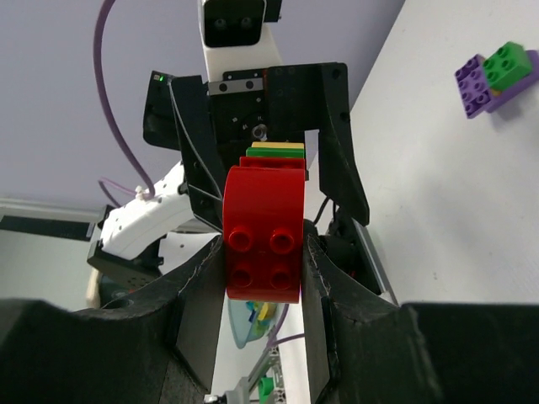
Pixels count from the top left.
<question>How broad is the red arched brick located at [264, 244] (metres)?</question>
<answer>0.032</answer>
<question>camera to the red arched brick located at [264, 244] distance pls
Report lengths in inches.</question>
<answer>5.3</answer>
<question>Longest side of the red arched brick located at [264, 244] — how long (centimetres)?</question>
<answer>5.8</answer>
